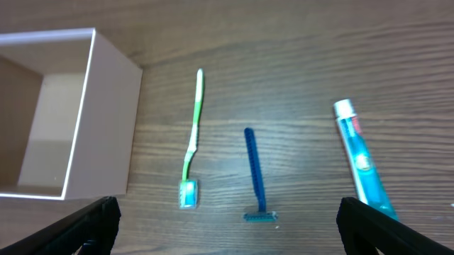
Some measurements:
Query: How far must the arm move sideways so the gripper is aligned with the teal Colgate toothpaste tube? Use millimeters. Positive means left.
Result: -161
Query: What is the depth value of the teal Colgate toothpaste tube? Use millimeters.
Result: 250
